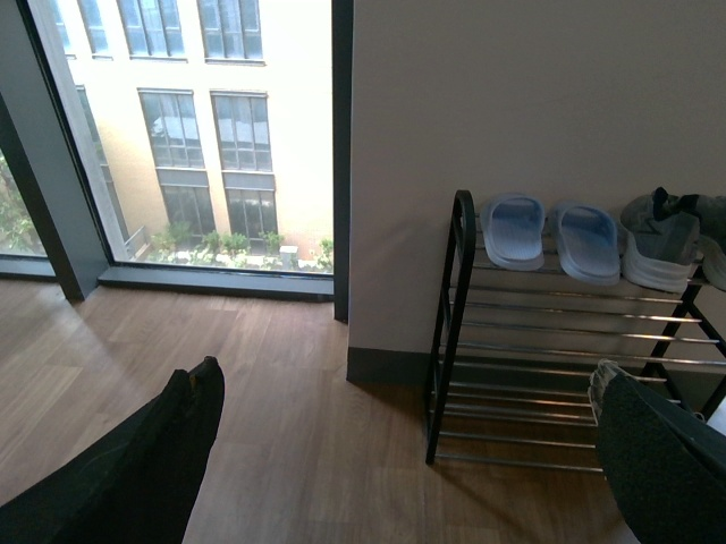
Let me know the depth of the point at (38, 366). About 118.0 centimetres
I'd like to know the distance between the point at (415, 442) and the point at (38, 366). About 100.1 centimetres
What's the camera depth reading for the point at (150, 500)? About 7.2 centimetres
How much distance separates the camera from the point at (236, 423)? About 100.5 centimetres
What depth would a depth sensor at the camera report for the point at (393, 524)? About 80.7 centimetres
Find the distance between the point at (415, 442) and the camera. About 93.8 centimetres
What's the length of the vector from the point at (236, 423) to the point at (150, 500)? About 100.8 centimetres
Tell me how far into the scene the point at (463, 35) sits, measured from the camera. About 64.1 centimetres
